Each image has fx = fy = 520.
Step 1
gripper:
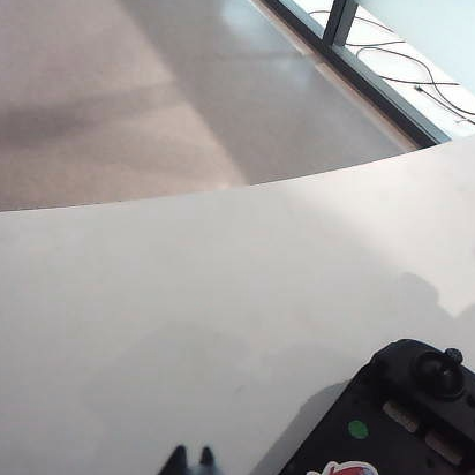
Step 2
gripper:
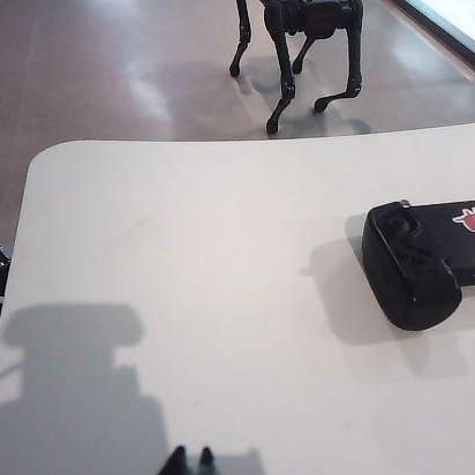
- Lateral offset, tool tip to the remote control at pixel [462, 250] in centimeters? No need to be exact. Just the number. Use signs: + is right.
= 17
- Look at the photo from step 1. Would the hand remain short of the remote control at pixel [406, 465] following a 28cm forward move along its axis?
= no
